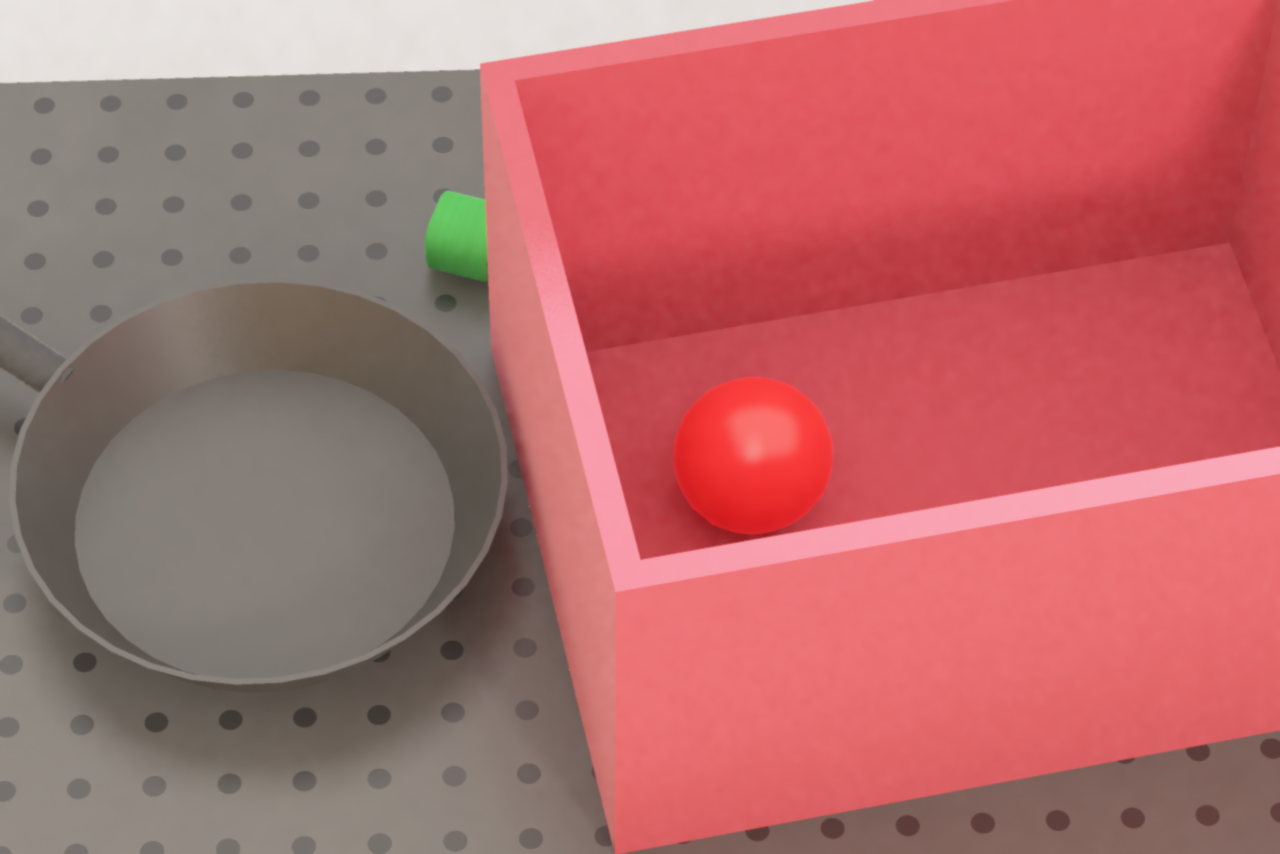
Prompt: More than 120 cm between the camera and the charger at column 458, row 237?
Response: yes

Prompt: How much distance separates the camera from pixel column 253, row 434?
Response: 198 cm from the camera.

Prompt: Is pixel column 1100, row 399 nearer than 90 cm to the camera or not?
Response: no

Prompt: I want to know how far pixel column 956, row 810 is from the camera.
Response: It's about 186 cm away.

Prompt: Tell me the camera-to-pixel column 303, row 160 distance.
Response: I'd estimate 209 cm.

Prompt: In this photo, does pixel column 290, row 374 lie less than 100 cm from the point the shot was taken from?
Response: no

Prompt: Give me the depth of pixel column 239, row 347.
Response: Approximately 200 cm.

